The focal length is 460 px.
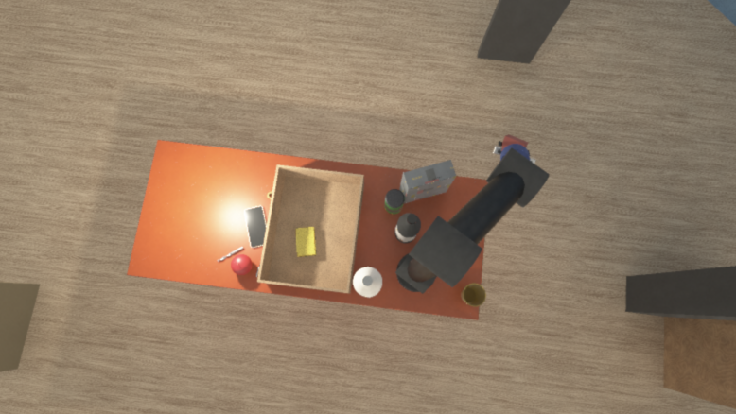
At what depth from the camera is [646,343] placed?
2152mm

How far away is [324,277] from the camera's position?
1619 millimetres

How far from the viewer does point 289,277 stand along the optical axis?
1.62 meters

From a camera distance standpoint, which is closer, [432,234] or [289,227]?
[432,234]

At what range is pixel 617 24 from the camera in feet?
8.15

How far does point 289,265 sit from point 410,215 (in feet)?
1.71

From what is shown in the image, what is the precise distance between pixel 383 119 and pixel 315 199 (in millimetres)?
881

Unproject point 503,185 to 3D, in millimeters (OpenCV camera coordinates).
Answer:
(319, -50, 1075)

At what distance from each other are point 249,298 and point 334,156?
2.682 feet

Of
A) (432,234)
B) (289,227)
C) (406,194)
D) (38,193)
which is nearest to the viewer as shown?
(432,234)

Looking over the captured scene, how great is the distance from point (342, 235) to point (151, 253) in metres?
0.68

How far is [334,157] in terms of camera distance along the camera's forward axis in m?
2.36

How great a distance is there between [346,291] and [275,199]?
40.3 cm

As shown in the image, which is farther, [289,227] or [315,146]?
[315,146]

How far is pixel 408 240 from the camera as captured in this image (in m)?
1.56

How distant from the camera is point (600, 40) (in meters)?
2.47

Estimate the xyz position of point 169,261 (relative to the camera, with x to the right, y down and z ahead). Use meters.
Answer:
(-0.704, 0.193, 1.642)

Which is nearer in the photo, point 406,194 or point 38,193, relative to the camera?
point 406,194

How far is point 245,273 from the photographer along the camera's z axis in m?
1.59

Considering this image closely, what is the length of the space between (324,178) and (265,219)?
26.2cm

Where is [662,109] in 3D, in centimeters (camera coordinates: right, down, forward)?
(154.0, -51.2, 238.4)

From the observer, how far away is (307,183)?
1.69 metres

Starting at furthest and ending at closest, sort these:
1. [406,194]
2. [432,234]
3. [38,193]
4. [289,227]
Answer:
[38,193] → [289,227] → [406,194] → [432,234]
